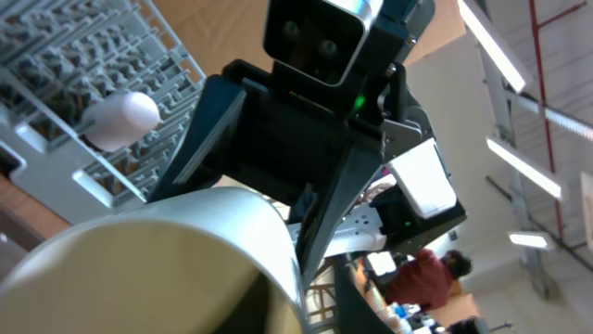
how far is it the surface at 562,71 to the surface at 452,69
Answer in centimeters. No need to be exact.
Around 95 centimeters.
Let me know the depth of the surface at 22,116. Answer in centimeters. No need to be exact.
Somewhere near 31 centimeters.
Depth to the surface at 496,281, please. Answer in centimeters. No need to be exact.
Around 440 centimeters.
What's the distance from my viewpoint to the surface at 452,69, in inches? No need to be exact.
130 inches.
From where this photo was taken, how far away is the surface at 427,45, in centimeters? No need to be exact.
Roughly 82 centimeters from the viewpoint.
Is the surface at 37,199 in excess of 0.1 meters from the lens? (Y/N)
Y
